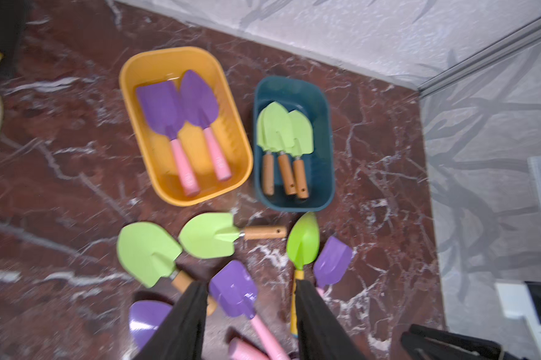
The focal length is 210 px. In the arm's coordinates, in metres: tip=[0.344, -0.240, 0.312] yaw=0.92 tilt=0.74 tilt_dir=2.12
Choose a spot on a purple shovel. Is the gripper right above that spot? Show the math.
Purple shovel: pixel (159, 99)
Spot straight below the gripper: (196, 239)
Error right in the picture ≈ -0.078 m
Error up in the picture ≈ 0.230 m
Picture right, in the arm's axes = (cos(yaw), sin(yaw)) = (cos(0.92), sin(0.92)) = (0.606, 0.796)
Picture up, in the arm's axes = (-sin(yaw), cos(yaw)) = (-0.796, 0.606)
Move = error right × picture right + error up × picture up = -0.078 × (0.606, 0.796) + 0.230 × (-0.796, 0.606) = (-0.230, 0.077) m
New position = tip + move = (0.344, -0.240) + (-0.230, 0.077) = (0.114, -0.163) m
Distance to move = √((-0.230)² + 0.077²) = 0.243 m
Lined up (within 0.02 m)? 0.243 ≥ 0.02, so no
